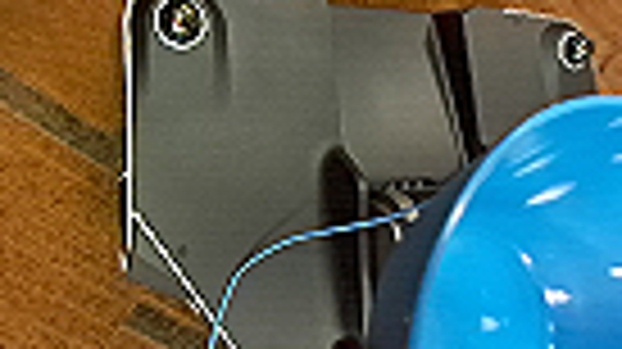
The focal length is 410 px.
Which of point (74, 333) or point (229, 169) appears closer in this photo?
point (229, 169)

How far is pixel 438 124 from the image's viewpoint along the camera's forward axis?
0.552 metres

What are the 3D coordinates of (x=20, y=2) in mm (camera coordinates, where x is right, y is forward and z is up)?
(-449, 614, 267)

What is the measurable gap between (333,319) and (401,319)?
258mm

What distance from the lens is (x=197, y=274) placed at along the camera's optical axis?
0.384 metres

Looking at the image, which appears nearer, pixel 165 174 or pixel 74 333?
pixel 165 174

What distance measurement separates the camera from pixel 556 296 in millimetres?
175

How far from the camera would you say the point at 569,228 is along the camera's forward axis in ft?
0.561

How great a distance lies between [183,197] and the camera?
39.6 cm

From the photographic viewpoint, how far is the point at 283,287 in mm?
403

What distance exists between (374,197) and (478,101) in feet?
0.819

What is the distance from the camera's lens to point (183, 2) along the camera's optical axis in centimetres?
42.6

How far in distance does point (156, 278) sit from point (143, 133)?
0.142m

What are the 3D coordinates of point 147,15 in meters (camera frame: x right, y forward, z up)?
(-0.168, 0.415, 0.163)

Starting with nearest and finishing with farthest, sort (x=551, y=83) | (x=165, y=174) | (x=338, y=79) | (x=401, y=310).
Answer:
(x=401, y=310) < (x=165, y=174) < (x=338, y=79) < (x=551, y=83)

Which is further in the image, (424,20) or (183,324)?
(183,324)

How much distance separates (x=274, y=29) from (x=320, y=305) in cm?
30.2

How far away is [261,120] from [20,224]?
0.449m

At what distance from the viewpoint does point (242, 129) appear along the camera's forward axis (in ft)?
1.421

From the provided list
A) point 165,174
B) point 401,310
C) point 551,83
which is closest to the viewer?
point 401,310

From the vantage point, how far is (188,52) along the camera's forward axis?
1.401ft

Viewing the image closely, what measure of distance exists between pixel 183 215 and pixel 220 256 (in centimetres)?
5.3

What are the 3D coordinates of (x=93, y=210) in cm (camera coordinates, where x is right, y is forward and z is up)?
(-35.1, 64.5, -5.9)
